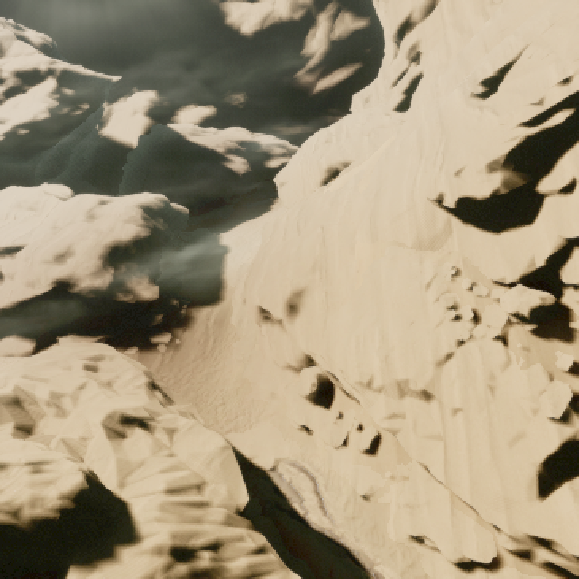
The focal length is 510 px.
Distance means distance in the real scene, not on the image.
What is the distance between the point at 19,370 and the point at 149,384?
4.53m

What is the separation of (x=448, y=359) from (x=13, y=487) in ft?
41.2

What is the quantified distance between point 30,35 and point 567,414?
63649mm

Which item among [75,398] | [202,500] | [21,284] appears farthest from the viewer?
[21,284]

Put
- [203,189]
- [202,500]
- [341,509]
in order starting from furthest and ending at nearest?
[203,189] > [341,509] > [202,500]

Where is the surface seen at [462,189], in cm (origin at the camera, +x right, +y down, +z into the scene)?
(586, -347, 1766)

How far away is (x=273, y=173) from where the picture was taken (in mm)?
53122

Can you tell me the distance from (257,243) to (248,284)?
12074mm

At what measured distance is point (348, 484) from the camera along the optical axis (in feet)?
59.3

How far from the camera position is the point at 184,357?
26815 millimetres

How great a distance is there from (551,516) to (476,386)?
3695 mm

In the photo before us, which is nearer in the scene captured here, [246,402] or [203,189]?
[246,402]

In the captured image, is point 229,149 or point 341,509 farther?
point 229,149

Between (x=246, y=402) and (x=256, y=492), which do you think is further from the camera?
(x=246, y=402)

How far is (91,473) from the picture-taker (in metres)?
12.3

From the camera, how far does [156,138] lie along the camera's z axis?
54.5 metres

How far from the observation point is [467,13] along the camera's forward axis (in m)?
31.2

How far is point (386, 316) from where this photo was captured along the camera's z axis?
1882cm

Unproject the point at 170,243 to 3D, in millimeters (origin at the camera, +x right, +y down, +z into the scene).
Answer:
(-8953, -3493, 37118)

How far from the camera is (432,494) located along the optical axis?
16.5 m

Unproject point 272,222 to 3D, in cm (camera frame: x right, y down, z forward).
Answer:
(-121, -432, 3215)

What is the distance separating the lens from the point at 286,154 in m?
54.6

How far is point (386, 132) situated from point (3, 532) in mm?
29771
